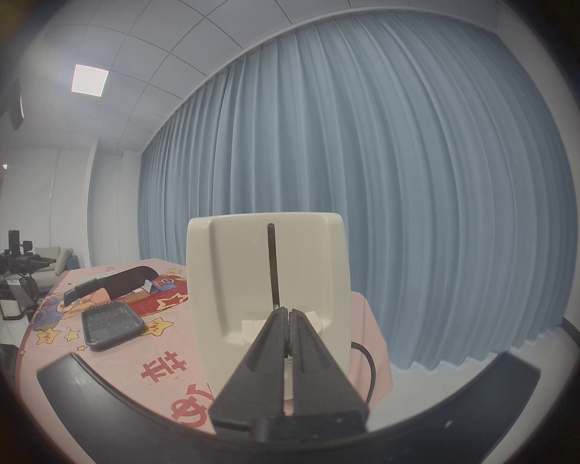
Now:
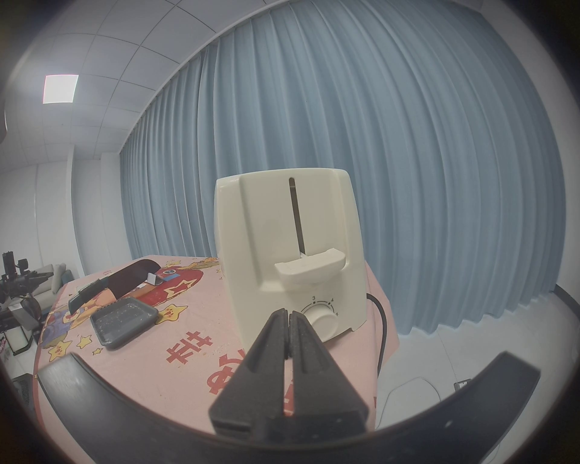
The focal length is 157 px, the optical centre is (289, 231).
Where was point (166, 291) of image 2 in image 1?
[158, 302]
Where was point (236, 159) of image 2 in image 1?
[250, 176]
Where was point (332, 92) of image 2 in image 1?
[349, 116]
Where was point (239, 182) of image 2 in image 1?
[210, 226]
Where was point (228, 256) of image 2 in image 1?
[194, 301]
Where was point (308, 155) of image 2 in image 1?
[322, 179]
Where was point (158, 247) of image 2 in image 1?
[166, 250]
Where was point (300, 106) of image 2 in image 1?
[316, 129]
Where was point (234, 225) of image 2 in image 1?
[202, 271]
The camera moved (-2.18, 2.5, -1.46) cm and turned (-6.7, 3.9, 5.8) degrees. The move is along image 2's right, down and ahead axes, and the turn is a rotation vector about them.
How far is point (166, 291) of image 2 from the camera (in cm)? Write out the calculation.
Match in image 1: (158, 302)
Lens distortion: too large to triangulate
Depth ≈ 28.6 cm
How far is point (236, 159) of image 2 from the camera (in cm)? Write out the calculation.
Match in image 1: (250, 176)
Lens distortion: too large to triangulate
Depth ≈ 100.7 cm
